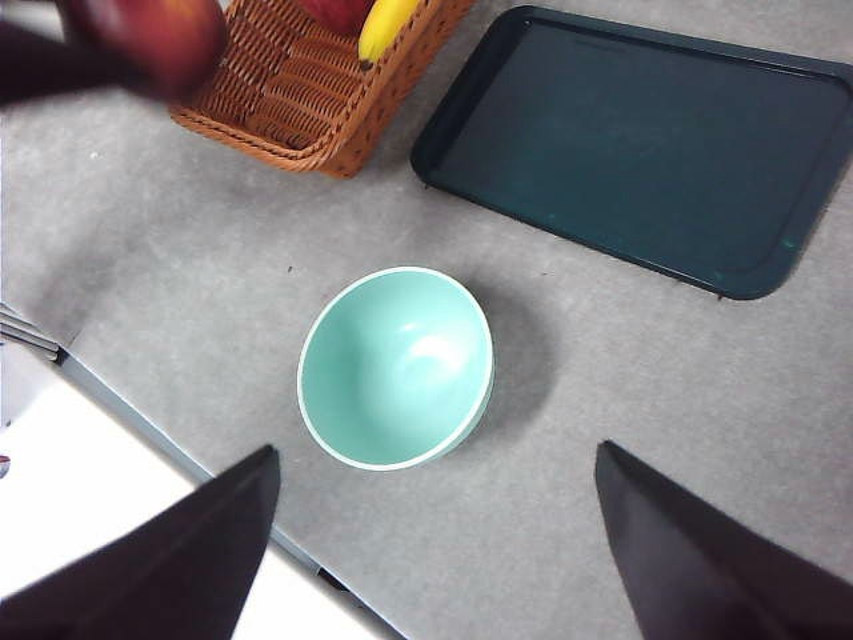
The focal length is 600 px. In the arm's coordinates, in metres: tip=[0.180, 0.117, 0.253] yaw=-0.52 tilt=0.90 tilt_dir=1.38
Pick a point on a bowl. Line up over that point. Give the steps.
Bowl: pixel (395, 374)
Spot straight below the gripper: (601, 560)
Gap right in the image ≈ -0.120 m
Gap up in the image ≈ 0.115 m
Image right, in the arm's axes = (cos(yaw), sin(yaw)) = (cos(-0.52), sin(-0.52)) = (0.868, -0.497)
Image up, in the arm's axes = (-sin(yaw), cos(yaw)) = (0.497, 0.868)
Move = gap right × image right + gap up × image up = -0.120 × (0.868, -0.497) + 0.115 × (0.497, 0.868) = (-0.047, 0.159) m
Target = tip + move = (0.180, 0.117) + (-0.047, 0.159) = (0.133, 0.276) m
Length of the move = √((-0.047)² + 0.159²) = 0.166 m
Lined up before the move (within 0.02 m)? 0.166 ≥ 0.02, so no
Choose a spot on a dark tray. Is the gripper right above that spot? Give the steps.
Dark tray: pixel (685, 156)
Spot straight below the gripper: (601, 560)
Gap right in the image ≈ 0.079 m
Gap up in the image ≈ 0.233 m
Image right, in the arm's axes = (cos(yaw), sin(yaw)) = (cos(-0.52), sin(-0.52)) = (0.868, -0.497)
Image up, in the arm's axes = (-sin(yaw), cos(yaw)) = (0.497, 0.868)
Move = gap right × image right + gap up × image up = 0.079 × (0.868, -0.497) + 0.233 × (0.497, 0.868) = (0.184, 0.163) m
Target = tip + move = (0.180, 0.117) + (0.184, 0.163) = (0.364, 0.280) m
Length of the move = √(0.184² + 0.163²) = 0.246 m
Lined up (within 0.02 m)? 0.246 ≥ 0.02, so no
